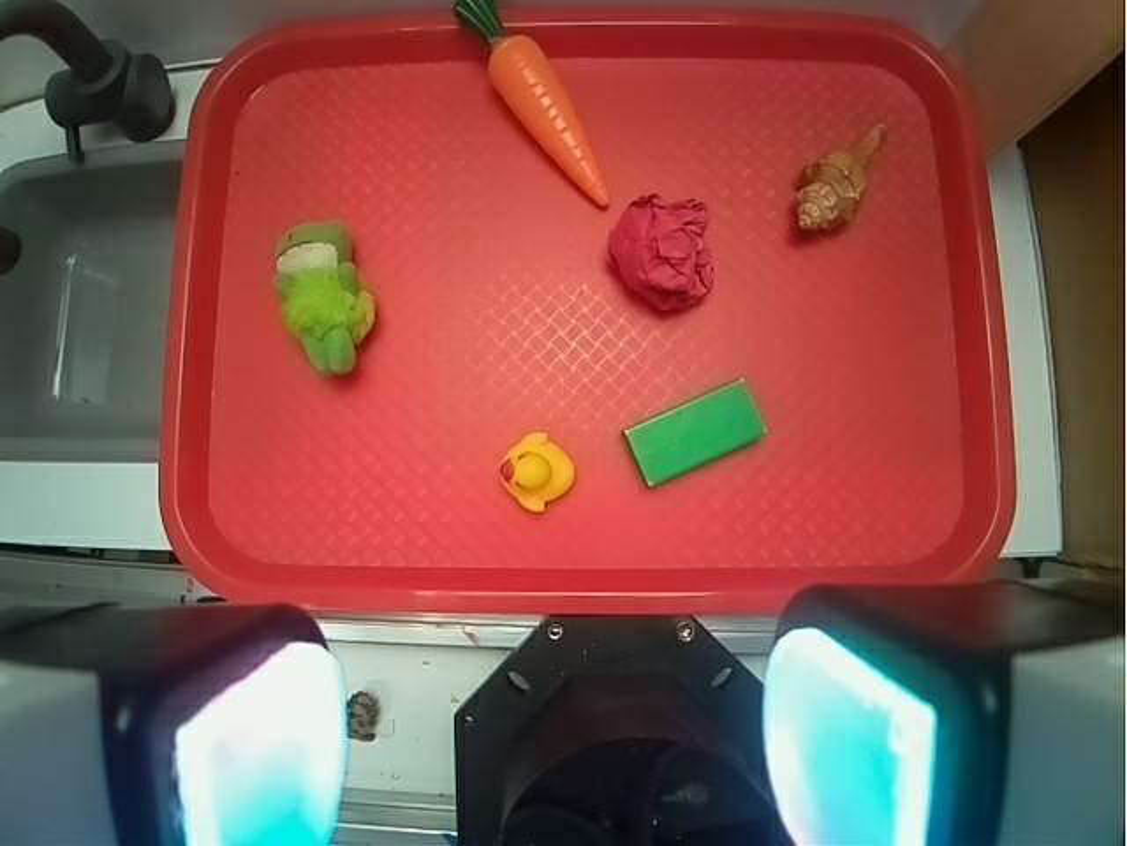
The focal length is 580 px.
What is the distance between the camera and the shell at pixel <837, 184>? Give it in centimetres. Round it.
27 cm.

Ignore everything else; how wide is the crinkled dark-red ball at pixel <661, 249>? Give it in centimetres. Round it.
Looks like 5 cm.

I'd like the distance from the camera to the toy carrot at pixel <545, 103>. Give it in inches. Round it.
It's roughly 11 in from the lens.

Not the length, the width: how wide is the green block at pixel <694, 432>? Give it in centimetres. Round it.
Maybe 3 cm.

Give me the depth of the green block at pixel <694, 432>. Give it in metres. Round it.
About 0.28 m.

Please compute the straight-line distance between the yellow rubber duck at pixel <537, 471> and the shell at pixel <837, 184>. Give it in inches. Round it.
Around 8 in, point to point.

